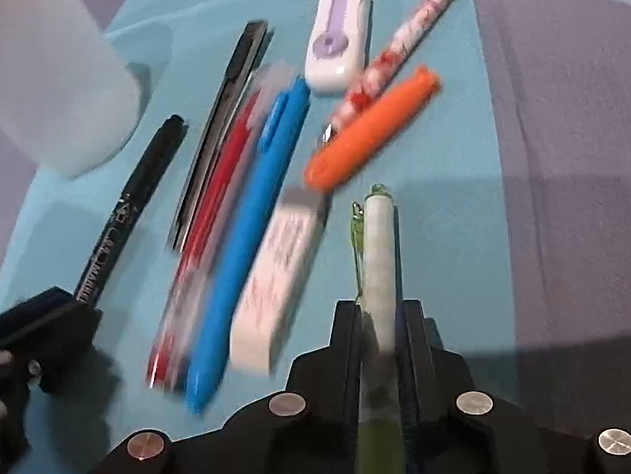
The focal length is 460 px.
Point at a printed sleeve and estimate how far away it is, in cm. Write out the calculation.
Pixel: (280, 276)
Opposite edges: (250, 270), (303, 289)
Span in pixels = √((303 − 250)² + (289 − 270)²) = 56 px
True span ≈ 1.9 cm
Depth = focal length × true span / span in pixels = 460 × 1.9 / 56 = 15.6 cm
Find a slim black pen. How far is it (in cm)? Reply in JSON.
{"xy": [221, 125], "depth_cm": 19.3}
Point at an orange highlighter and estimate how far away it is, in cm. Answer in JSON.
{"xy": [373, 125], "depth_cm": 17.0}
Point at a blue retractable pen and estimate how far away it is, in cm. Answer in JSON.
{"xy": [247, 236], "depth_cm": 16.0}
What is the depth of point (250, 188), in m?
0.170
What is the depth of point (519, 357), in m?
0.127
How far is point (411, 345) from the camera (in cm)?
9.9
